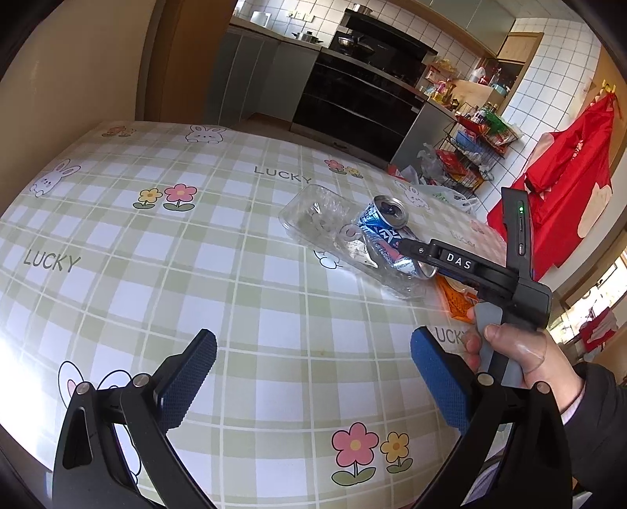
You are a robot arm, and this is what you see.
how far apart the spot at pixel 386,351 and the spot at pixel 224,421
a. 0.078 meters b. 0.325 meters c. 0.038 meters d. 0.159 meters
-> d.
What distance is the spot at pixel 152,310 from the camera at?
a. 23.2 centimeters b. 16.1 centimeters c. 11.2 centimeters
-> b.
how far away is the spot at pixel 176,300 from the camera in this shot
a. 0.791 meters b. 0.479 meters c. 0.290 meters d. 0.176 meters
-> d.
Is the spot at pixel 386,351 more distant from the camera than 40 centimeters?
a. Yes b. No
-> b.
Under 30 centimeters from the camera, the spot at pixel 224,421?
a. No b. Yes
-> b.
